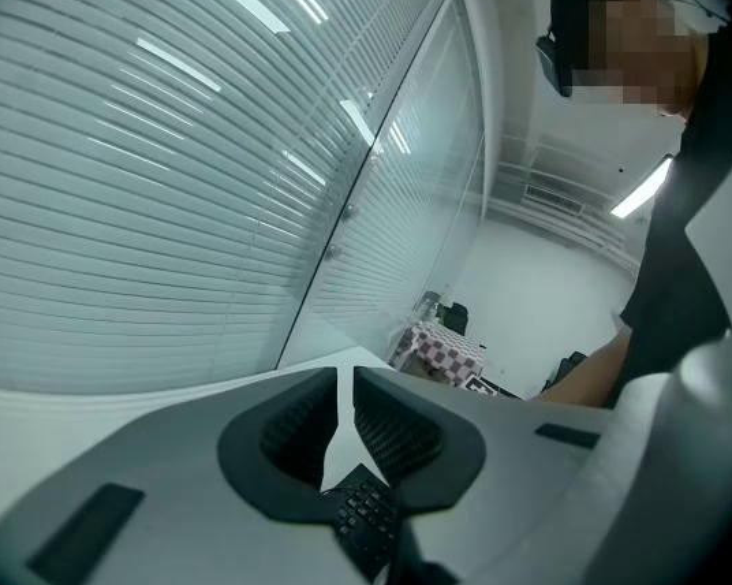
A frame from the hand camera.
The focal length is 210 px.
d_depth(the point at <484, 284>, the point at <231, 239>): 3475mm
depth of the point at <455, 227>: 1743mm
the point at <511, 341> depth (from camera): 3537mm
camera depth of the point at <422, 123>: 593mm
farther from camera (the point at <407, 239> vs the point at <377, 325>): the point at <377, 325>
